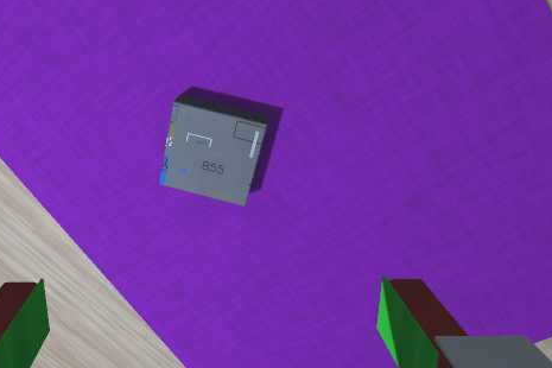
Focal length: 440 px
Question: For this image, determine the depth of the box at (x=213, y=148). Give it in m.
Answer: 0.337m

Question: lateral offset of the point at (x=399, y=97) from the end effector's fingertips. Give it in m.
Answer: 0.137m to the right

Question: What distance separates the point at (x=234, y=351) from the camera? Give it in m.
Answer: 0.436m

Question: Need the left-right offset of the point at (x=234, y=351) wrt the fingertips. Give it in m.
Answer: 0.022m to the right

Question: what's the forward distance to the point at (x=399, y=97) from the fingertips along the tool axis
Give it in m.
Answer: 0.213m

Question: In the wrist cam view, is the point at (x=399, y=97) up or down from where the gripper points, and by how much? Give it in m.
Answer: 0.026m up

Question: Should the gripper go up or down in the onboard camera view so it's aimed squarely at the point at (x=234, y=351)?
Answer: down

